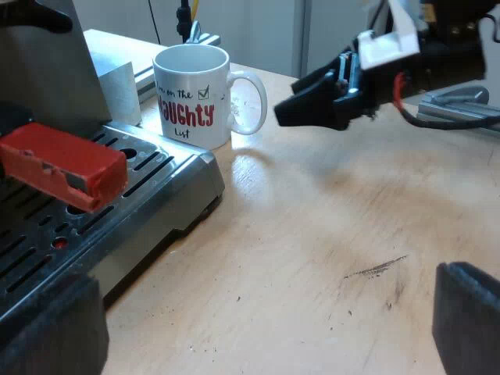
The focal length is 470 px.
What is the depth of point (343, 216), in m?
0.447
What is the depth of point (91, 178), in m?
0.165
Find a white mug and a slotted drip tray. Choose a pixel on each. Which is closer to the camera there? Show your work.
White mug: pixel (193, 77), depth ≈ 46.9 cm
Slotted drip tray: pixel (49, 238), depth ≈ 33.9 cm
Depths: 33.9 < 46.9
Closer to the camera: slotted drip tray
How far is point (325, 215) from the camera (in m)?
0.449
